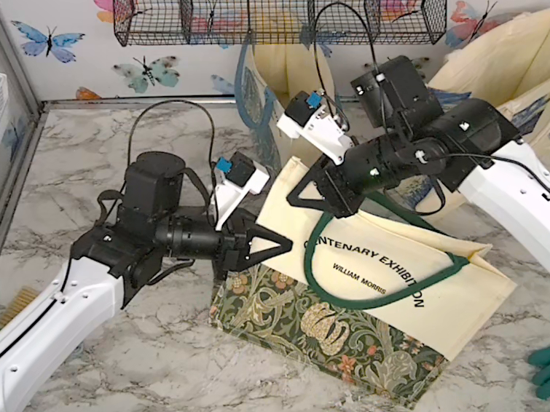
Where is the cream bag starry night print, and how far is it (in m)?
(534, 56), 1.072 m
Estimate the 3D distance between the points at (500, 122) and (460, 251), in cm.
28.1
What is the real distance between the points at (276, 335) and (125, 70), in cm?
73.0
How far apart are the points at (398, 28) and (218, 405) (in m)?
0.782
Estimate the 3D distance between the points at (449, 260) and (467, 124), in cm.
24.1
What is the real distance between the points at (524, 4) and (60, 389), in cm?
106.5
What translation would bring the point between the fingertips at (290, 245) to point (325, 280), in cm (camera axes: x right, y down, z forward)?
5.0, 5.3, 3.1
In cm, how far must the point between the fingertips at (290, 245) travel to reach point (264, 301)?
8.2
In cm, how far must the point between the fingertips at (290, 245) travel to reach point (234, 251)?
9.5
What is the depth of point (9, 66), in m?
1.149
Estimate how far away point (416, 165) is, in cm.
54.2
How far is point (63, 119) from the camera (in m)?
1.227
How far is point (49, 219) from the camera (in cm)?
106.1
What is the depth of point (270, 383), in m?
0.855
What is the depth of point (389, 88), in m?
0.565
